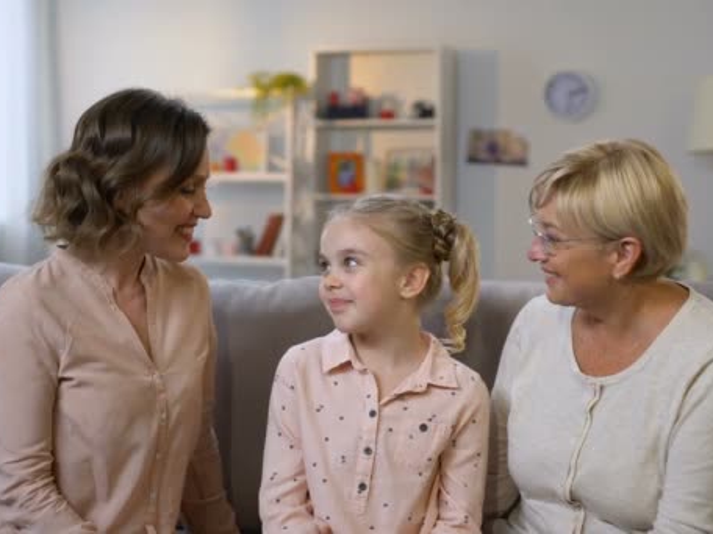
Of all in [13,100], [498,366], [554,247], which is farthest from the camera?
[13,100]

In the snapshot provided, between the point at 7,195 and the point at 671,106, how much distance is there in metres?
3.35

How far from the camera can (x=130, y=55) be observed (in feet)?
19.2

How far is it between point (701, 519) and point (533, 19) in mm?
4111

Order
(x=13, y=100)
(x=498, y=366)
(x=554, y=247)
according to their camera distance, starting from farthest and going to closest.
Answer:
(x=13, y=100) > (x=498, y=366) > (x=554, y=247)

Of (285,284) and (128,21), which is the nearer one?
(285,284)

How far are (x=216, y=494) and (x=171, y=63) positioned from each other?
14.0 feet

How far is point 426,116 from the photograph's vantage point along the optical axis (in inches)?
204

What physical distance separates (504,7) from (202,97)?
5.48ft

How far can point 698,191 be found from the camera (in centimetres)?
510

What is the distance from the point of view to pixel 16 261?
204 inches

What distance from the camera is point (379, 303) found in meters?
1.68

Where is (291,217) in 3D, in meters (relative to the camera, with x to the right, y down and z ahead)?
(-0.33, -0.25, 5.34)

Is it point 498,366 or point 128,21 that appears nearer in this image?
point 498,366

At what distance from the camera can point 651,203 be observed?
157 cm

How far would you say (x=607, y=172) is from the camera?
1.59m

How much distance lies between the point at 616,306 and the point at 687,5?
386cm

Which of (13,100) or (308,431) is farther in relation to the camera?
(13,100)

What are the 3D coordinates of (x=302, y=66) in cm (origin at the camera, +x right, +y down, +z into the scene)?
(-29, -109, 561)

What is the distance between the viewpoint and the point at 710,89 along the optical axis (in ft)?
15.3

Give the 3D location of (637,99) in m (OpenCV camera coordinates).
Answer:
(1.41, -0.84, 5.15)

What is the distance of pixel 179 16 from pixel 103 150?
4.34 m

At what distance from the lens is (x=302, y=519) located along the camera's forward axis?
168cm
